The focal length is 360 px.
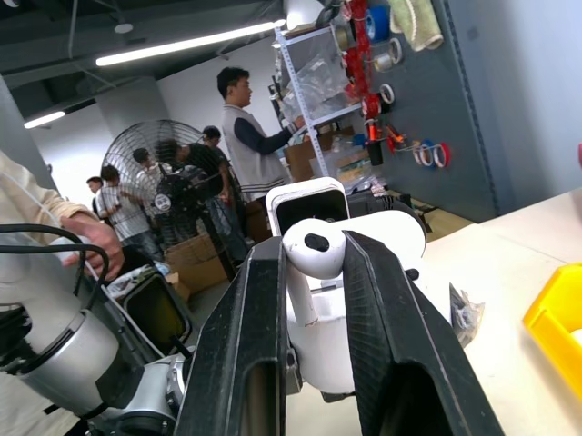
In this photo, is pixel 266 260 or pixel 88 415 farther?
pixel 88 415

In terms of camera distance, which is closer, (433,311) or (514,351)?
(433,311)

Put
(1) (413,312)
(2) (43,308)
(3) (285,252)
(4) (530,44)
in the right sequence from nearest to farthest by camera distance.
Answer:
(1) (413,312) → (3) (285,252) → (2) (43,308) → (4) (530,44)

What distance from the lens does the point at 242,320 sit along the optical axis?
6.3cm

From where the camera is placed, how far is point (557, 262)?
0.50 meters

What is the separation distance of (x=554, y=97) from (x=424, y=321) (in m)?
1.14

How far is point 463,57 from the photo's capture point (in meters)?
0.96

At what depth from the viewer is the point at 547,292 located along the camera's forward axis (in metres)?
0.35

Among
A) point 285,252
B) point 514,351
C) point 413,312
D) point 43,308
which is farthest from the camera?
point 514,351

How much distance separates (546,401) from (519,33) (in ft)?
3.18

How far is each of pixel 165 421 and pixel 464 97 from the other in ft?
3.41

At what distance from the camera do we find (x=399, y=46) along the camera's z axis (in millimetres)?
1188

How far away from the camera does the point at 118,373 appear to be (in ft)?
0.99

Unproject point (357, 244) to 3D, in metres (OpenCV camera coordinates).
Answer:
(0.017, 0.007, 0.086)

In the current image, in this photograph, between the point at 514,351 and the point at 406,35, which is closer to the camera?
the point at 514,351

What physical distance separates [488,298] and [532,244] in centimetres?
17.3

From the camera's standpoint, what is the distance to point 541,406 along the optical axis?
29.7cm

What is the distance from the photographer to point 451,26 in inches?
37.01

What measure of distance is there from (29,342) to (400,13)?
1092mm

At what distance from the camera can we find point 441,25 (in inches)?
37.77

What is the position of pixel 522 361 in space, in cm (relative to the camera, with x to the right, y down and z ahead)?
(23.1, 14.1, 34.7)

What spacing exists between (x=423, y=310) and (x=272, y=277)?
29 millimetres

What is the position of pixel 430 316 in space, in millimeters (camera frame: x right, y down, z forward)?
(26, 18, 64)
